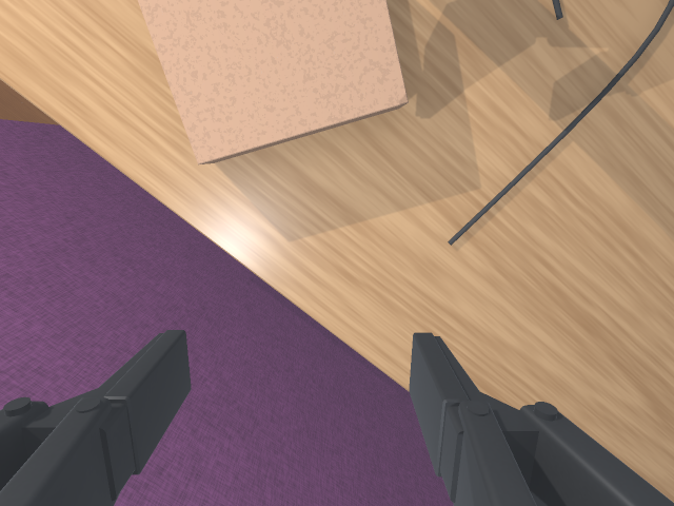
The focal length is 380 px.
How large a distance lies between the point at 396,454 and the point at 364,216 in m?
0.848

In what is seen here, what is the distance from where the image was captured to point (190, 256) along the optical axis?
1069 millimetres

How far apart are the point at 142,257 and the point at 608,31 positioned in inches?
36.65

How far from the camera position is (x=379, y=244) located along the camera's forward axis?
39.0 cm

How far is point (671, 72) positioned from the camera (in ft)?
1.156

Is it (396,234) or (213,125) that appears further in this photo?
(396,234)

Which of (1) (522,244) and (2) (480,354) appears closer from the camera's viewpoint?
(1) (522,244)

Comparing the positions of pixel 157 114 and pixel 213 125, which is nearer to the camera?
pixel 213 125

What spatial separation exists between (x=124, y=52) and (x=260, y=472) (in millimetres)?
632

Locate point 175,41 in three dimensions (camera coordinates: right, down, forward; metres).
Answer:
(-0.128, -0.167, 0.296)

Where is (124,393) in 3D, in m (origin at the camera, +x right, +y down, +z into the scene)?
(-0.050, 0.033, 0.088)

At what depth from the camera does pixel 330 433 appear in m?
0.863

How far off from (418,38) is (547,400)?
420 millimetres

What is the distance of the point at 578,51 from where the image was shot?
34.6 cm

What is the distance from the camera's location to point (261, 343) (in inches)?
38.14

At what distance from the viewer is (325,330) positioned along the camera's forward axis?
4.386ft

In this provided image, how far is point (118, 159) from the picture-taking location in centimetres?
36.4

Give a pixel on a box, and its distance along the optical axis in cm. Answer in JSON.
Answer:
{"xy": [273, 69], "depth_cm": 30.2}
